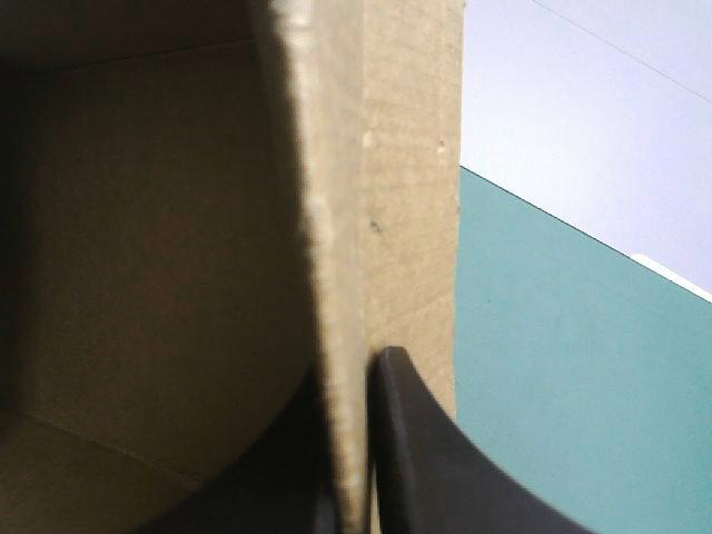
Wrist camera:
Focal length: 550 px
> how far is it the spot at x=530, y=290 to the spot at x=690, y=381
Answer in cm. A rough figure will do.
19 cm
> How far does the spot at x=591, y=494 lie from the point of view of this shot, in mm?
486 mm
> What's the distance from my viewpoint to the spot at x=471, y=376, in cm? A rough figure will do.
50 cm
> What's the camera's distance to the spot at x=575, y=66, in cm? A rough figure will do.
73 cm
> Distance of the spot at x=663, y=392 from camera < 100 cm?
Yes
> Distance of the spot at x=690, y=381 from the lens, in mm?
568 mm
